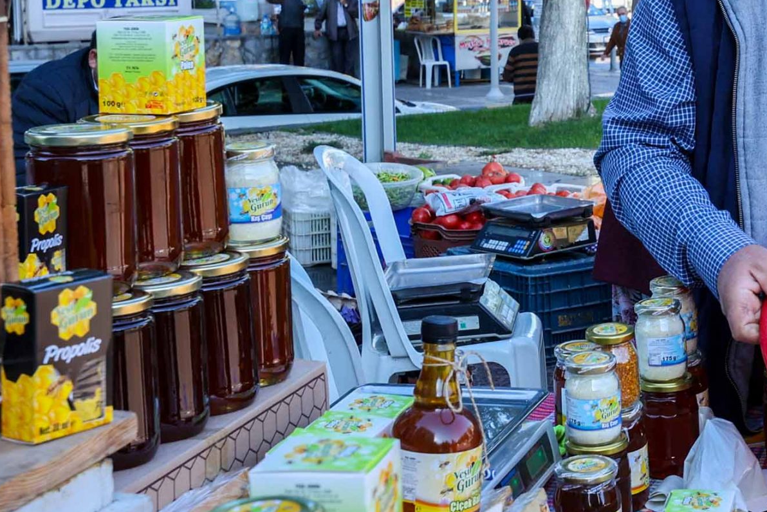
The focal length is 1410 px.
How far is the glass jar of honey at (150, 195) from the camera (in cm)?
218.2
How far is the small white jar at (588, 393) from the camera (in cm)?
216.2
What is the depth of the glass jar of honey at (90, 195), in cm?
204.9
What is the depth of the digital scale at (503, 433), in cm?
238.5
